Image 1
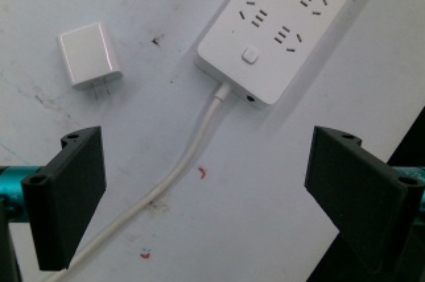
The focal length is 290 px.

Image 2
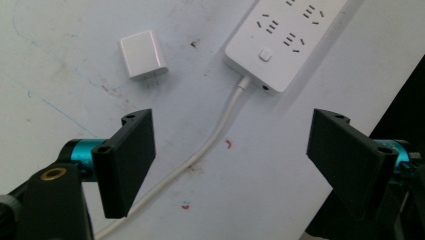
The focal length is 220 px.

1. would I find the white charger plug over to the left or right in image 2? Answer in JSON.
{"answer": "left"}
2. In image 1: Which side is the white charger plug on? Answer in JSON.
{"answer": "left"}
